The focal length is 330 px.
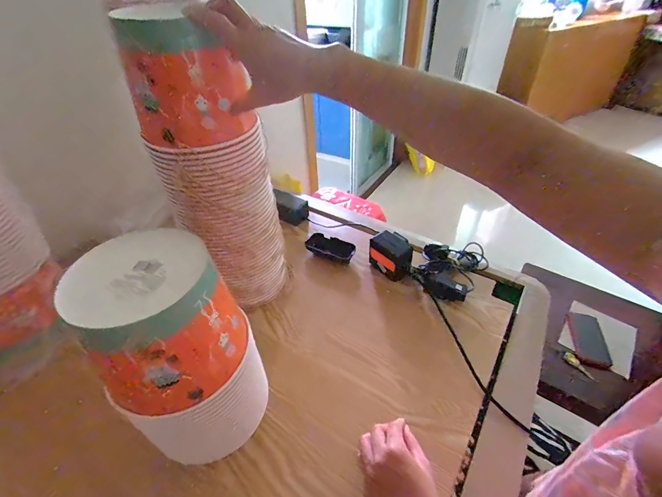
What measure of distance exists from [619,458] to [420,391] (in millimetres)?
262

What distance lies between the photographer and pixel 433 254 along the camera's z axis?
2.150 feet

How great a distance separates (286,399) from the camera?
49.1 centimetres

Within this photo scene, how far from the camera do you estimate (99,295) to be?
29.4 cm

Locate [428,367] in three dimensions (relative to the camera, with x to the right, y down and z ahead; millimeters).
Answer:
(154, 189, 520)

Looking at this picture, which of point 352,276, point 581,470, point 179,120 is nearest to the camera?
point 581,470

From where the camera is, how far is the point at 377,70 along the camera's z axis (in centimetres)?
33.5

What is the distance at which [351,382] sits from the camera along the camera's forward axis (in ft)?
1.66

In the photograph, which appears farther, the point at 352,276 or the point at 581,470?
the point at 352,276

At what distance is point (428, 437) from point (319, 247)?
411 millimetres

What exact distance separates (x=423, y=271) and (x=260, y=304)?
1.049 feet

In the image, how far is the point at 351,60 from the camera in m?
0.34

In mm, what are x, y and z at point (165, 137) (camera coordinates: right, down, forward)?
(-206, -138, 407)

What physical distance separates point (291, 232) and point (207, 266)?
46.4 centimetres

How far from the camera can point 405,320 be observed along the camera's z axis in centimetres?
59.1

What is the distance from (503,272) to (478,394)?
30.0 centimetres

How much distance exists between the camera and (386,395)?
0.49 metres

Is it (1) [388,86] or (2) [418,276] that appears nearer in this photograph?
(1) [388,86]

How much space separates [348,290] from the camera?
0.66 metres

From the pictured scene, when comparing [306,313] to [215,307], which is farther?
[306,313]

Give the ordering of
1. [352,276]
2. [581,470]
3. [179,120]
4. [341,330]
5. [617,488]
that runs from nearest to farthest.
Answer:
[617,488], [581,470], [179,120], [341,330], [352,276]

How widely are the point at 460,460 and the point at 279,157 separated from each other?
1441 millimetres

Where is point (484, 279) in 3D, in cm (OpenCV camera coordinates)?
(30.8, 6.3, 66.0)
